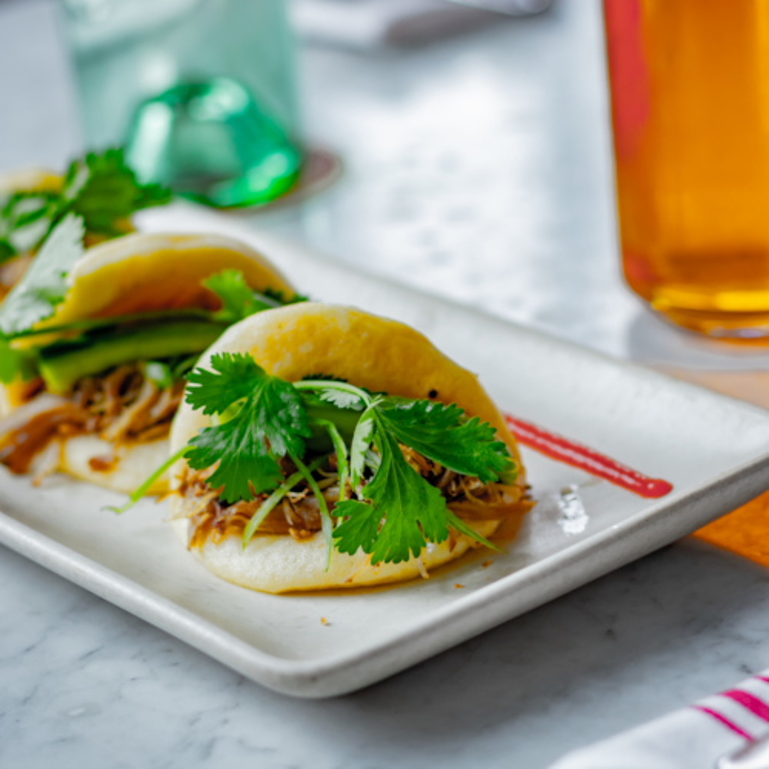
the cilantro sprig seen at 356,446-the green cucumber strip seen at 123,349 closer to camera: cilantro sprig
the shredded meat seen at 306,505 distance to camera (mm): 507
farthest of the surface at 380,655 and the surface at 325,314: surface at 325,314
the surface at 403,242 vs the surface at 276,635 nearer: surface at 276,635
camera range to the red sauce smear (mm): 541
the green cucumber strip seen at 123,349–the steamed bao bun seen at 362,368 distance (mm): 106
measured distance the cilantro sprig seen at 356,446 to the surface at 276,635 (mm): 49
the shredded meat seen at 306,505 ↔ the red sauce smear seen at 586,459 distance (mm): 81
